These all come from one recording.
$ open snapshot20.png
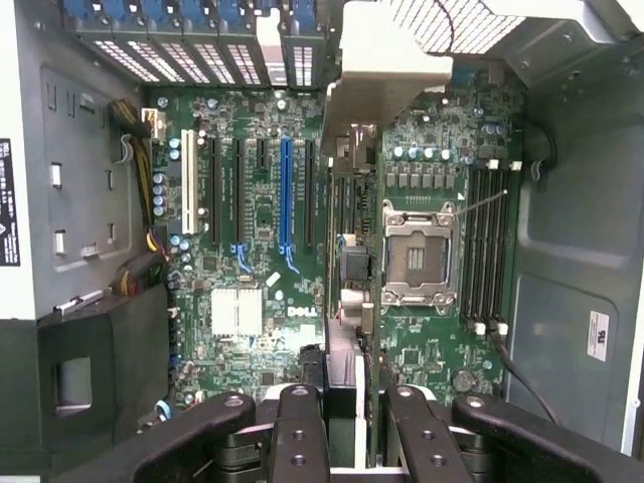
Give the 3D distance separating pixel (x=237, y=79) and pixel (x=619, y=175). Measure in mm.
272 millimetres
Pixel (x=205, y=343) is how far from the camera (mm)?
357 millimetres
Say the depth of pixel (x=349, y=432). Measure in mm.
115 millimetres
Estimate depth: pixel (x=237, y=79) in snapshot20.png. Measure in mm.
313 millimetres
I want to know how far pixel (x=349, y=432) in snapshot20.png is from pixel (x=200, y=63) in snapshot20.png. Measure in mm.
262 millimetres
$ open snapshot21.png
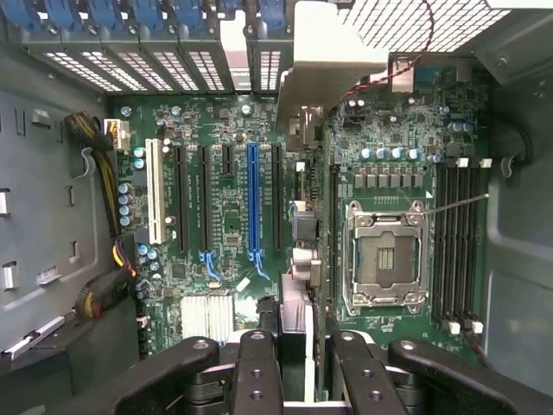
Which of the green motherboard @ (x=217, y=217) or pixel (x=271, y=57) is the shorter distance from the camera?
pixel (x=271, y=57)
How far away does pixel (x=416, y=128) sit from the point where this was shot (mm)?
293 millimetres
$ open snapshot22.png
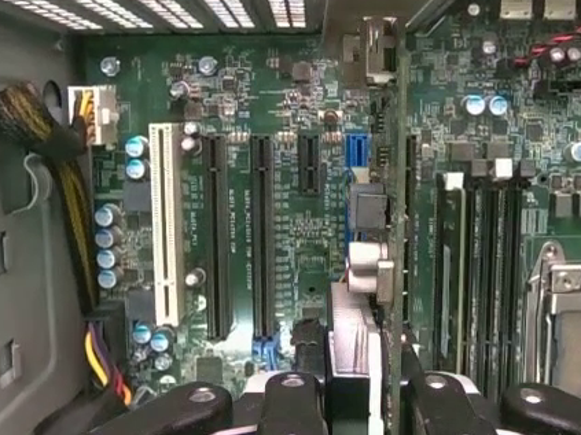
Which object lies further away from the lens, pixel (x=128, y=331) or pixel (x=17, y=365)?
pixel (x=128, y=331)
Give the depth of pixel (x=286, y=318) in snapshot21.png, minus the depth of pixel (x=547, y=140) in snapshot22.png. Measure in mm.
-103 millimetres
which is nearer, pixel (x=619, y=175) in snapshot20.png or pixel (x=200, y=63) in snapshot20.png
pixel (x=619, y=175) in snapshot20.png
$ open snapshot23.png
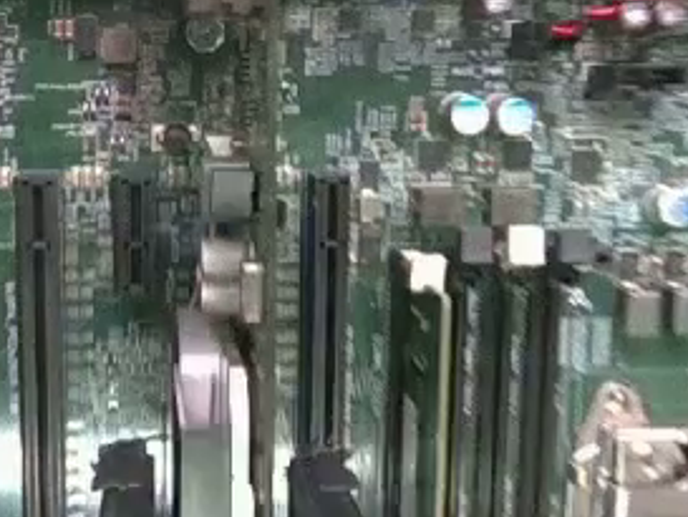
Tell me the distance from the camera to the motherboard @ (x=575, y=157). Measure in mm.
227 millimetres
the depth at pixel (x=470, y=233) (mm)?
210 millimetres
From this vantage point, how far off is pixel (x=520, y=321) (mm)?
230 millimetres
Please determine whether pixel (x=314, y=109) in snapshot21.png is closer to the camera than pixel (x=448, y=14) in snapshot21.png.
yes
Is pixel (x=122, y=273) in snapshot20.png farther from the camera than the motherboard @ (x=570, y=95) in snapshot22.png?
yes
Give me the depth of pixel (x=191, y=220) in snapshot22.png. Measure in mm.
241 millimetres
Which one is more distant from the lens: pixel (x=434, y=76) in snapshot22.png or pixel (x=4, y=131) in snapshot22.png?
pixel (x=434, y=76) in snapshot22.png
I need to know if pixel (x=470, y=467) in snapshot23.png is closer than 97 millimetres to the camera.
no
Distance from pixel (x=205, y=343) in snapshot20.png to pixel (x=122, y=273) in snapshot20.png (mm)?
109 millimetres
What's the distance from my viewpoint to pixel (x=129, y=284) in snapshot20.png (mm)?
281 millimetres
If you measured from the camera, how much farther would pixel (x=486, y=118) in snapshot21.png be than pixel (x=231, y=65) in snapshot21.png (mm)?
76 millimetres
